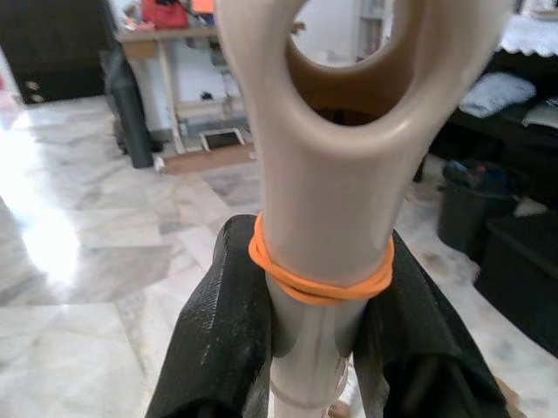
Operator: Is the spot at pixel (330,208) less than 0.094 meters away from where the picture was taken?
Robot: yes
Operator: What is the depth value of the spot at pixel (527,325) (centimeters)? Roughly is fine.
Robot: Depth: 96 centimeters.
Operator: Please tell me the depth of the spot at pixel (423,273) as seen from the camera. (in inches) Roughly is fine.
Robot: Somewhere near 3 inches.
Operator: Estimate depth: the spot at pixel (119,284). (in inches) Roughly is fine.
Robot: 48 inches or so.
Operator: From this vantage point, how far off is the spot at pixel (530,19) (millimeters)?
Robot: Depth: 1175 millimeters.
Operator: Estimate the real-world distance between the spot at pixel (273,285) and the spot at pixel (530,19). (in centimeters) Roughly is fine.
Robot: Best guess: 153 centimeters.
